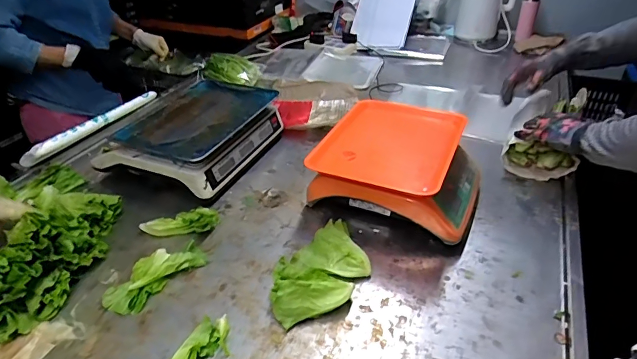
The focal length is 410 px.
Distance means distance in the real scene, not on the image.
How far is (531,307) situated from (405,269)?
0.632ft

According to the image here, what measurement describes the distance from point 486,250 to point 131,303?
0.59 metres

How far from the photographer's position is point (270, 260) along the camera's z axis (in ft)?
2.32

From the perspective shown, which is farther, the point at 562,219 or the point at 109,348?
the point at 562,219

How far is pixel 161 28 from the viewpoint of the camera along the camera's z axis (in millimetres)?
2076

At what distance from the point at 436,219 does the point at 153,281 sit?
0.48 metres

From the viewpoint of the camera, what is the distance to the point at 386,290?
0.65 meters

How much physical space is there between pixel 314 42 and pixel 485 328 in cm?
134.9

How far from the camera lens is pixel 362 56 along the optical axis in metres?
1.60

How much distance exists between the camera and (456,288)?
0.65 m

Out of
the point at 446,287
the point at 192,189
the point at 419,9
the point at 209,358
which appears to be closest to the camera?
the point at 209,358

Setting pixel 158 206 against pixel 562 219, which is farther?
pixel 158 206

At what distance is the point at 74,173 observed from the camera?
926mm

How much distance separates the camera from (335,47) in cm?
165.6

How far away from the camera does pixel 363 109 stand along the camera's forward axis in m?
0.89

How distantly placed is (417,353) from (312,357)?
14.3 centimetres

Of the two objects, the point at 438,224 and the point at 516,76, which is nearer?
the point at 438,224

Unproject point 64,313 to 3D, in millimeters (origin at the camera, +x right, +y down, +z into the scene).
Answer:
(-388, 206, 633)

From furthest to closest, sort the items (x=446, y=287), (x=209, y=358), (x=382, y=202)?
(x=382, y=202)
(x=446, y=287)
(x=209, y=358)

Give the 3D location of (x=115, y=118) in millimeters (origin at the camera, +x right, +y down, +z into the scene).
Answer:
(-541, -163, 1103)

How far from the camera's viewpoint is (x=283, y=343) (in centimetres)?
58.0

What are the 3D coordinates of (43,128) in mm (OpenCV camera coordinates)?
(-887, -163, 1335)

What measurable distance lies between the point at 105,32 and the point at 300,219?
101.0 centimetres
